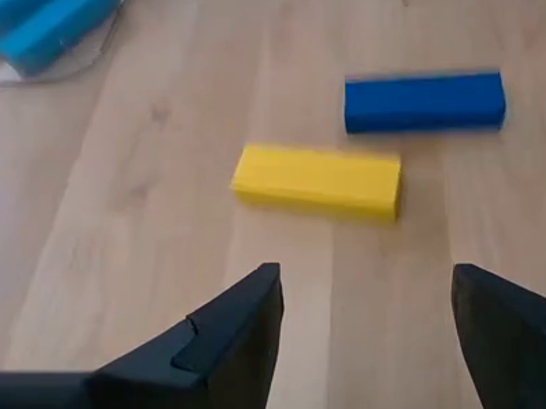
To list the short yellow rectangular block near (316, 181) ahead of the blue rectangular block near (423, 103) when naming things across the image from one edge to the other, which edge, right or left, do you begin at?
Left.

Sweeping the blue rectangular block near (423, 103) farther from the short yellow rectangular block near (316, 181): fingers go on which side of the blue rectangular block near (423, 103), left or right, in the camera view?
Left.

